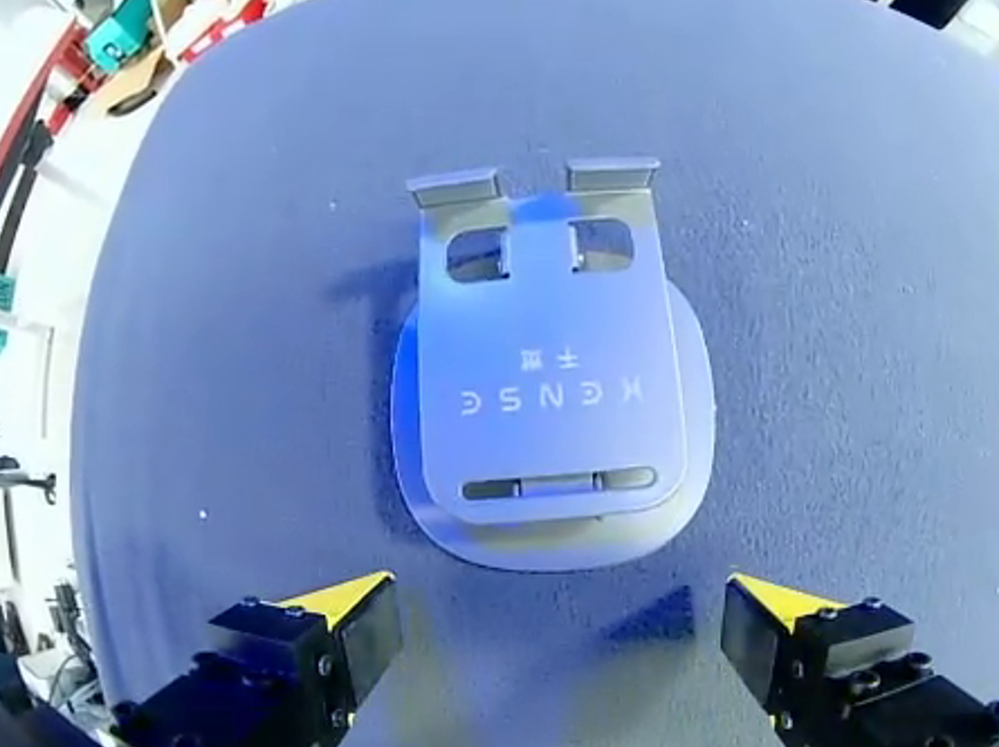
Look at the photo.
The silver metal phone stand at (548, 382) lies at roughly 10 centimetres from the camera.
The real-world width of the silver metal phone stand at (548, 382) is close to 8 centimetres.
